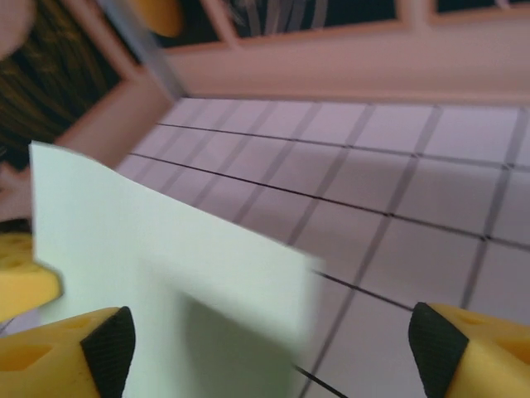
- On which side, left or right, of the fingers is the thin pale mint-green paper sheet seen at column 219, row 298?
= left
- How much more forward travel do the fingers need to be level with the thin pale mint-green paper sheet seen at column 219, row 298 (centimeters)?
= 1.1
